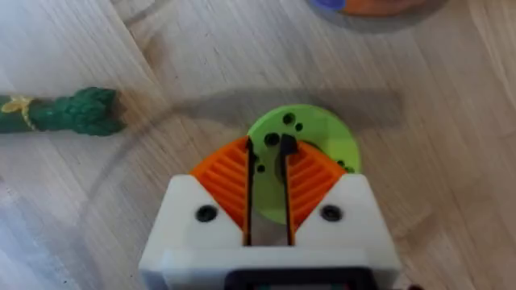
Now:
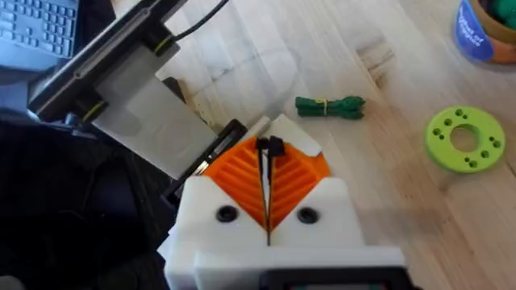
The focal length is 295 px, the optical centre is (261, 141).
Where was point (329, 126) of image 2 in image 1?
[60, 151]
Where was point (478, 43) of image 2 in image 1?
out of view
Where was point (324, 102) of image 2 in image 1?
[22, 110]
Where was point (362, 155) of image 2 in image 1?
[130, 203]
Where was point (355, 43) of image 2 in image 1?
out of view
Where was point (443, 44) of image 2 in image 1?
out of view
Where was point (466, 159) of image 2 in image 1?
hidden
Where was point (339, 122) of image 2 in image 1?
[80, 140]
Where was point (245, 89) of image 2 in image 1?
out of view
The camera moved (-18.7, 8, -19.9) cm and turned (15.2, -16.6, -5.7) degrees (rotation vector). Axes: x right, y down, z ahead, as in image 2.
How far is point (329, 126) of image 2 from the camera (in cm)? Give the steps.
Same point in image 1: (60, 151)
Lens distortion: small
Without the rotation = (60, 151) rotated by (-15.2, 16.6, 5.7) degrees = (159, 211)
Disparity in x = 159 − 329 = -170 px
Pixels from centre = 159 − 261 = -102 px
Depth = (focal length × move right − pixels from centre × move ahead) / disparity = (295 × (-18.7) − (-102) × (-19.9)) / (-170) = (-5516.5 − 2029.8) / (-170) = -7546.3 / (-170) = 44.4 cm
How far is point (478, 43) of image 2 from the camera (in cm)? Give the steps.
Same point in image 1: out of view, so can't triangulate
Estimated depth ≈ 37.1 cm
